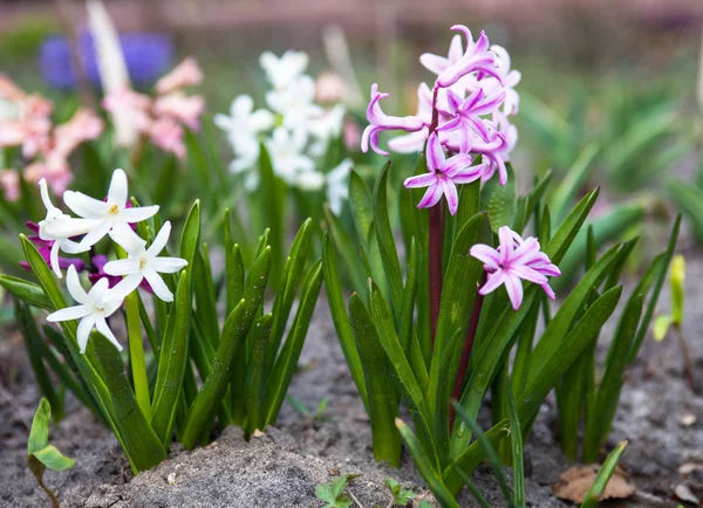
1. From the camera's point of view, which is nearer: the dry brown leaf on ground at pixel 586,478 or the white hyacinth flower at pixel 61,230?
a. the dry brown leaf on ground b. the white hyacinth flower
b
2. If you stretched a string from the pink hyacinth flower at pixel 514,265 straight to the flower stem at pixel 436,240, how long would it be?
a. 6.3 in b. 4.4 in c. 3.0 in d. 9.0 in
c
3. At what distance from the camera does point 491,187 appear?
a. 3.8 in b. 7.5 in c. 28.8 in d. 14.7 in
c
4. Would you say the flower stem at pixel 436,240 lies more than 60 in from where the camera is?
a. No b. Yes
a
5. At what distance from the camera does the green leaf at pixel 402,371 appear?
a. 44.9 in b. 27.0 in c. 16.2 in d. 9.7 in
b
